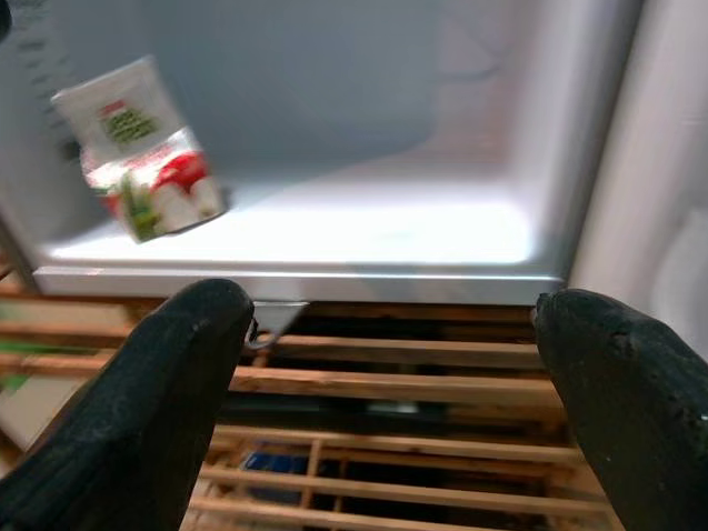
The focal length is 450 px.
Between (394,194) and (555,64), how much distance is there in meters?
0.15

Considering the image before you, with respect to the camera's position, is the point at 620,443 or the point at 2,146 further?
the point at 2,146

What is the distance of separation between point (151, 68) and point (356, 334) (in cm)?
23.3

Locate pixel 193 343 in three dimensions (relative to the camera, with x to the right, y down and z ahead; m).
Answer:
(-0.025, 0.012, 0.070)

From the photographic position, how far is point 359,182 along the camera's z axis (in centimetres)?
38.4

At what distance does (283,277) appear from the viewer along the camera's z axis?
1.002ft

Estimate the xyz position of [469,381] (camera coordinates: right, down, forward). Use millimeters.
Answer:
(70, 70, 272)

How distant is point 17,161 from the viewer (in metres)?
0.30

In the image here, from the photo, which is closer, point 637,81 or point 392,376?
point 637,81

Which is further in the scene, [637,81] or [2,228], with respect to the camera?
[2,228]

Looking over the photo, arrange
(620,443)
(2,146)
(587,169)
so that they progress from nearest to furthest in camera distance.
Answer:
1. (620,443)
2. (587,169)
3. (2,146)

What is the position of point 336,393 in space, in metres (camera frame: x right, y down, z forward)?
(-0.011, 0.081, 0.284)

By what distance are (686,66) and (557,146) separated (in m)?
0.10

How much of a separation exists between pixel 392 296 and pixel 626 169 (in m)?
0.16

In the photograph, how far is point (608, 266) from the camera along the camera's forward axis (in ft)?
0.66

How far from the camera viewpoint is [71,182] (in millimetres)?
344

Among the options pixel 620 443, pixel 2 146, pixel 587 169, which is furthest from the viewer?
pixel 2 146

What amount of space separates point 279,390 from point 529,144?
0.24m

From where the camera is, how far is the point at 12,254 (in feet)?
1.08

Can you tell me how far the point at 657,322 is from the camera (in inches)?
2.88

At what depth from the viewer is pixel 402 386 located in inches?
10.82

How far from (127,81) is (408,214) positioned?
214 mm

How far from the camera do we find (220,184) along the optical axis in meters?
0.41
